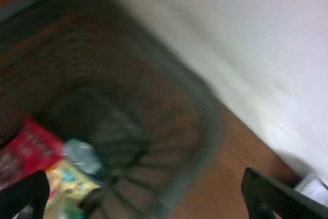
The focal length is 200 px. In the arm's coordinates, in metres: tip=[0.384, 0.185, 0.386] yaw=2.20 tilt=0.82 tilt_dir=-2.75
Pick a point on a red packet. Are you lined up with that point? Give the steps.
Red packet: at (16, 154)
Where the gripper would land if it went straight down: (103, 177)
Error right in the image ≈ -0.169 m
Error up in the image ≈ 0.038 m
Image right, in the arm's axes = (cos(yaw), sin(yaw)) = (cos(2.20), sin(2.20)) = (-0.589, 0.808)
Image up, in the arm's axes = (-sin(yaw), cos(yaw)) = (-0.808, -0.589)
Move = error right × image right + error up × image up = -0.169 × (-0.589, 0.808) + 0.038 × (-0.808, -0.589) = (0.069, -0.159) m
Goal = tip + move = (0.384, 0.185) + (0.069, -0.159) = (0.453, 0.026) m
Distance to move = √(0.069² + (-0.159)²) = 0.173 m
Lined up (within 0.02 m)? 0.173 ≥ 0.02, so no
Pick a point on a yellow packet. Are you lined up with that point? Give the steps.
Yellow packet: at (70, 182)
Where the gripper would land if it went straight down: (103, 177)
Error right in the image ≈ -0.063 m
Error up in the image ≈ -0.011 m
Image right, in the arm's axes = (cos(yaw), sin(yaw)) = (cos(2.20), sin(2.20)) = (-0.589, 0.808)
Image up, in the arm's axes = (-sin(yaw), cos(yaw)) = (-0.808, -0.589)
Move = error right × image right + error up × image up = -0.063 × (-0.589, 0.808) + (-0.011) × (-0.808, -0.589) = (0.046, -0.044) m
Goal = tip + move = (0.384, 0.185) + (0.046, -0.044) = (0.430, 0.141) m
Distance to move = √(0.046² + (-0.044)²) = 0.064 m
Lined up (within 0.02 m)? 0.064 ≥ 0.02, so no
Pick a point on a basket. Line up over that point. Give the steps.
Basket: at (195, 115)
Where the gripper would land if it went straight down: (103, 177)
Error right in the image ≈ 0.221 m
Error up in the image ≈ 0.154 m
Image right, in the arm's axes = (cos(yaw), sin(yaw)) = (cos(2.20), sin(2.20)) = (-0.589, 0.808)
Image up, in the arm's axes = (-sin(yaw), cos(yaw)) = (-0.808, -0.589)
Move = error right × image right + error up × image up = 0.221 × (-0.589, 0.808) + 0.154 × (-0.808, -0.589) = (-0.255, 0.088) m
Goal = tip + move = (0.384, 0.185) + (-0.255, 0.088) = (0.129, 0.273) m
Distance to move = √((-0.255)² + 0.088²) = 0.270 m
Lined up already (within 0.02 m)? 0.270 ≥ 0.02, so no
